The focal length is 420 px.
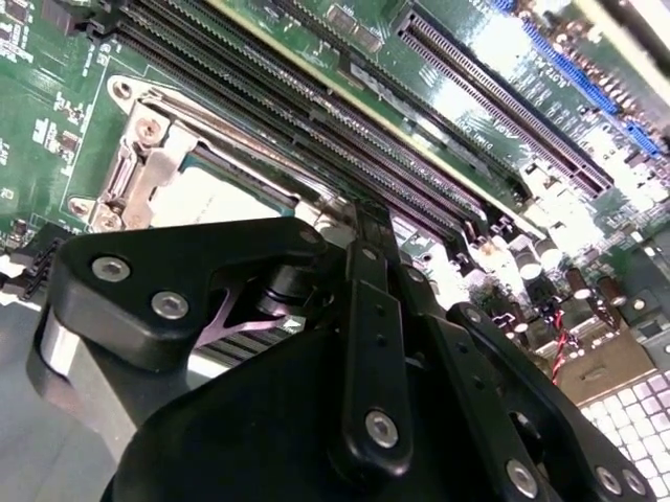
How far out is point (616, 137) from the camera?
135 millimetres

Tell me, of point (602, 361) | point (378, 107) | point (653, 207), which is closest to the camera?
point (378, 107)

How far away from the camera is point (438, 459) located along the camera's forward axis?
0.232ft

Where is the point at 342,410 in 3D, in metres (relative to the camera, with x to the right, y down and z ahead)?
(0.001, 0.025, 0.064)

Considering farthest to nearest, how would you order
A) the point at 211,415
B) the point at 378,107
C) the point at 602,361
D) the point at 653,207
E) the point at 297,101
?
1. the point at 602,361
2. the point at 653,207
3. the point at 297,101
4. the point at 378,107
5. the point at 211,415

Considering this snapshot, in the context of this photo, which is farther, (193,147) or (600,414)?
(600,414)

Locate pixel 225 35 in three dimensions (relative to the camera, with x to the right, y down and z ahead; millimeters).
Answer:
(-30, -60, 116)

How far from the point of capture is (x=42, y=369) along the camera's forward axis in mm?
78

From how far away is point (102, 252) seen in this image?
7.5 cm

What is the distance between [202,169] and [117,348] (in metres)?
0.082

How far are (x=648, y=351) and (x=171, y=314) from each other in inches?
7.02

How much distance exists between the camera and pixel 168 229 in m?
0.089

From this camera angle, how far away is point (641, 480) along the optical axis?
0.276ft

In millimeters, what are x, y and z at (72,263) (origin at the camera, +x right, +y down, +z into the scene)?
(-44, 3, 70)

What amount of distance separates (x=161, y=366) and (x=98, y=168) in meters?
0.107

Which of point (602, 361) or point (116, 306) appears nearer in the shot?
point (116, 306)

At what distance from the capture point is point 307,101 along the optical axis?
128 mm

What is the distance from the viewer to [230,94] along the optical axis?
0.416ft

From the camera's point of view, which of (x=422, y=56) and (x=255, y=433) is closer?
(x=255, y=433)

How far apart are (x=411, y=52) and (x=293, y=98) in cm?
3.8

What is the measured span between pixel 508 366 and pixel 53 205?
171 millimetres

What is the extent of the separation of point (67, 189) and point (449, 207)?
5.66 inches

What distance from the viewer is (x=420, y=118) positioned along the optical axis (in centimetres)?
12.4
